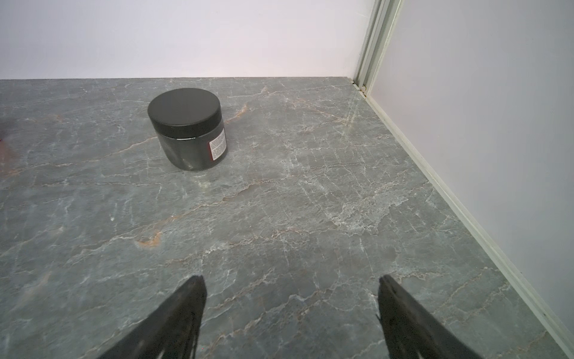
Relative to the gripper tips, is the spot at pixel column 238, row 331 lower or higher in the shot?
lower

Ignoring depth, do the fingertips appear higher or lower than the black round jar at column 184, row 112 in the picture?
lower

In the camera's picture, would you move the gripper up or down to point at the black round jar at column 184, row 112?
up

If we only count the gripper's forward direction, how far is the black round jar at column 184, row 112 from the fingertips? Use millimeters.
145 millimetres

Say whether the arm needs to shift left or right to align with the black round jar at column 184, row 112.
left

